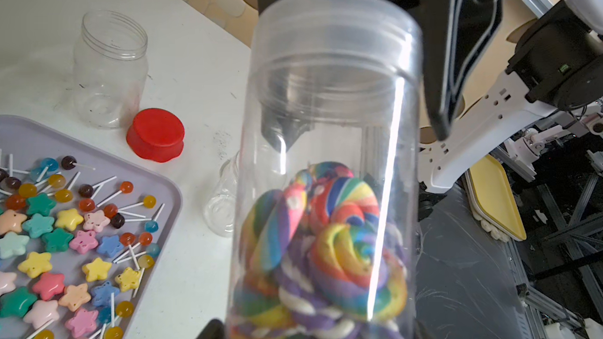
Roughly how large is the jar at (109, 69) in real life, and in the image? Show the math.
True size ≈ 13.5 cm
Edges: (108, 127), (112, 11)
Apparent size = √((112 − 108)² + (127 − 11)²) = 116 px
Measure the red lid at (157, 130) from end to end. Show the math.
True size ≈ 7.1 cm
Edges: (150, 159), (163, 109)
Apparent size = √((163 − 150)² + (159 − 109)²) = 52 px
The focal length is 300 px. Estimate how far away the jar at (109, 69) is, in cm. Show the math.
Depth = focal length × true size ÷ apparent size = 300 × 13.5 ÷ 116 = 34.9 cm
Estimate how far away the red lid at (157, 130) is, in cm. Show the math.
Depth = focal length × true size ÷ apparent size = 300 × 7.1 ÷ 52 = 41.0 cm
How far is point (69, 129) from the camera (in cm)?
37.3
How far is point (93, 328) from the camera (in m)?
0.279
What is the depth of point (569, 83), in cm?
32.8
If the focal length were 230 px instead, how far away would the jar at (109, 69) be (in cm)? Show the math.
Depth = focal length × true size ÷ apparent size = 230 × 13.5 ÷ 116 = 26.8 cm
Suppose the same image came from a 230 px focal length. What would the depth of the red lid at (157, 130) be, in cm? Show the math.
Depth = focal length × true size ÷ apparent size = 230 × 7.1 ÷ 52 = 31.4 cm
